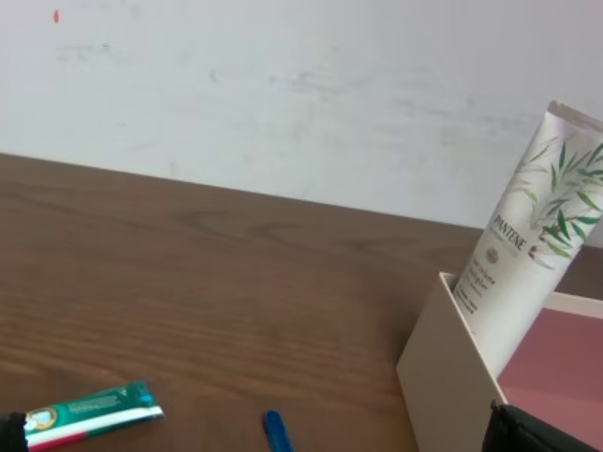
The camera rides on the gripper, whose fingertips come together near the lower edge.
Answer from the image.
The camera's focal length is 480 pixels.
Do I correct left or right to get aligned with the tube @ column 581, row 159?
right
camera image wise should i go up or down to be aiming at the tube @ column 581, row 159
up
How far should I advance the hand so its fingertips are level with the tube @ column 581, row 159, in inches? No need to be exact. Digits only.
6
